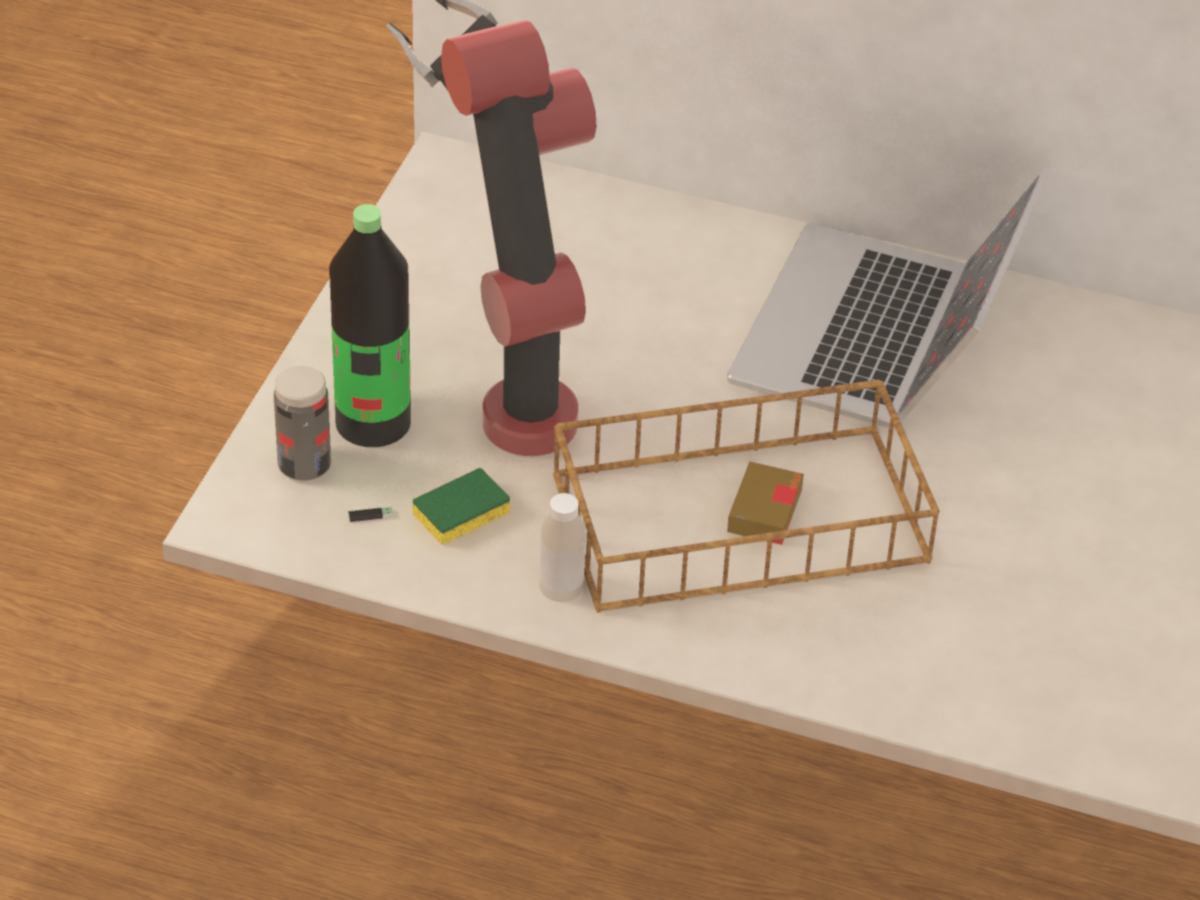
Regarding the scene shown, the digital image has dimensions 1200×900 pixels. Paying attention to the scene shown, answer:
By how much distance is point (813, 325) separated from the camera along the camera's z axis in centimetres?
355.3

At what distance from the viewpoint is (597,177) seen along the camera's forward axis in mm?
3764

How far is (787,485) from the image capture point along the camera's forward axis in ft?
10.928

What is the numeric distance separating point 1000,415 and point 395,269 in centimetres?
74.7

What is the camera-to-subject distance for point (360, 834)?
377.3 centimetres

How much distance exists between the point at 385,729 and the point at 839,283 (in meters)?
0.863

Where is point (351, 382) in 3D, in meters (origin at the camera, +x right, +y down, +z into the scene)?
(-0.280, -0.076, 3.329)

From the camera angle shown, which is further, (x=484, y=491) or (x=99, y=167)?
(x=99, y=167)

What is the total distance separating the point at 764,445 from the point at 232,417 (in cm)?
117.2

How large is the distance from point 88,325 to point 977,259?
151.8cm

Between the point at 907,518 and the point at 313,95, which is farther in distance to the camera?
the point at 313,95

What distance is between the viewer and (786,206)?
3.706 m

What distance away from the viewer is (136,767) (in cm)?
384.1

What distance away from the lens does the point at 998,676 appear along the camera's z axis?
3169 millimetres

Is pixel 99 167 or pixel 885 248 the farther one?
pixel 99 167

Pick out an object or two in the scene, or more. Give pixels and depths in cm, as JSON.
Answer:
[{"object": "bottle", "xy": [562, 550], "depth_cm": 317.1}, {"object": "jar", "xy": [302, 423], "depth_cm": 328.1}]

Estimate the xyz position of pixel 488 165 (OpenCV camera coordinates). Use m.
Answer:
(-0.121, -0.309, 3.213)

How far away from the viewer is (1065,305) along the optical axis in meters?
3.613
